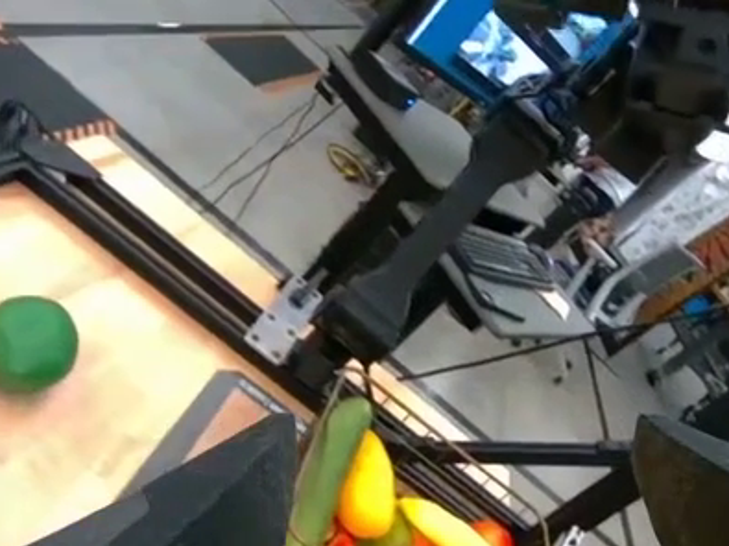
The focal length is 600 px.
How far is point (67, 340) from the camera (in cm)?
46.1
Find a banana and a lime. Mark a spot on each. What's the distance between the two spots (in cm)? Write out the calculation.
Banana: pixel (447, 532), depth ~ 51.6 cm
Lime: pixel (28, 340), depth ~ 43.7 cm
Gap across the image ~ 35.5 cm
Depth gap = 51.6 - 43.7 = 7.9 cm
Straight-line distance = sqrt(gap across the image**2 + depth gap**2) = sqrt(35.5**2 + 7.9**2) = 36.4 cm
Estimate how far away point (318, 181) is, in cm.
337.0
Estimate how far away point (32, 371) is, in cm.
43.7
